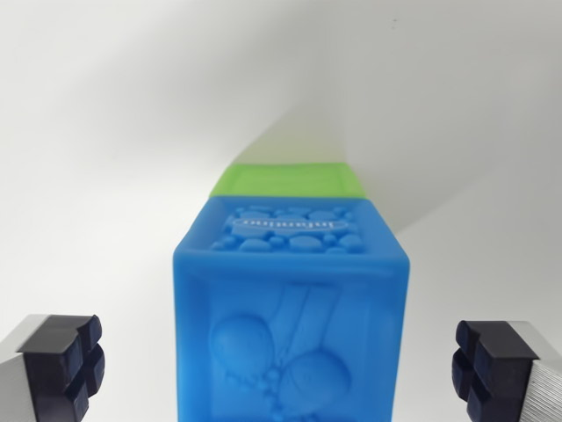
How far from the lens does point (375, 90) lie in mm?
191

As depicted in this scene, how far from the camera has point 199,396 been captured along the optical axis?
0.354 feet

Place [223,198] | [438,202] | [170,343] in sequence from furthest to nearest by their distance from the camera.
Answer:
[170,343]
[438,202]
[223,198]

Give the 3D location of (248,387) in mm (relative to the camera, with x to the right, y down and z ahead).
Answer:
(-10, 42, 109)

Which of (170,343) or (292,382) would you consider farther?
(170,343)

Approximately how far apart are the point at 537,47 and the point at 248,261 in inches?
6.37

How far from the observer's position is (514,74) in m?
0.189

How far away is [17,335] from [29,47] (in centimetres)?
14.2

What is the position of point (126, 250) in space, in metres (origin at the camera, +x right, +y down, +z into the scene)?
(-0.077, 0.018, 0.214)

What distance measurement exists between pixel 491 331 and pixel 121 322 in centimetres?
18.2

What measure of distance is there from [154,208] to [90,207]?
0.030 meters

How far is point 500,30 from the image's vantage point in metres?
0.184

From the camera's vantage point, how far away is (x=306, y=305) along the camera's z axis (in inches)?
4.08

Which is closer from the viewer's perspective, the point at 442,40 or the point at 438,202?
the point at 442,40

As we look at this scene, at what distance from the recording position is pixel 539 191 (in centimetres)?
20.3

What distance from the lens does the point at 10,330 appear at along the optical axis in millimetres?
227

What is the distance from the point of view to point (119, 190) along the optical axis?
205mm

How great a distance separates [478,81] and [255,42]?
95mm

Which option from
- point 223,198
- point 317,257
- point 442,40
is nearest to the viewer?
point 317,257

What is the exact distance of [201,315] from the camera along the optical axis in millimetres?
103

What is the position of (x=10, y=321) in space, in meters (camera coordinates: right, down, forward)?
(-0.140, 0.055, 0.225)

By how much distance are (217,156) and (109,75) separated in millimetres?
56

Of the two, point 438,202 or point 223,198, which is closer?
point 223,198
